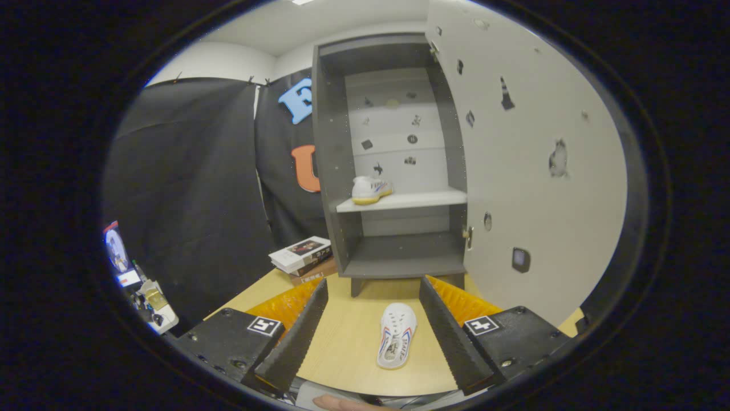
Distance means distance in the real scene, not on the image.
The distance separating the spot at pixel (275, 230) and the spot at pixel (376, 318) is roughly 924 mm.
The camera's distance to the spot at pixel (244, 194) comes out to 899 mm.
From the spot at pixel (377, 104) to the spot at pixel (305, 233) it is 876 mm.
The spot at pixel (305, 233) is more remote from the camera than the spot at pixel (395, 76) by 509 mm.
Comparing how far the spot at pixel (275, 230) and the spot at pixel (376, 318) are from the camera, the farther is the spot at pixel (275, 230).
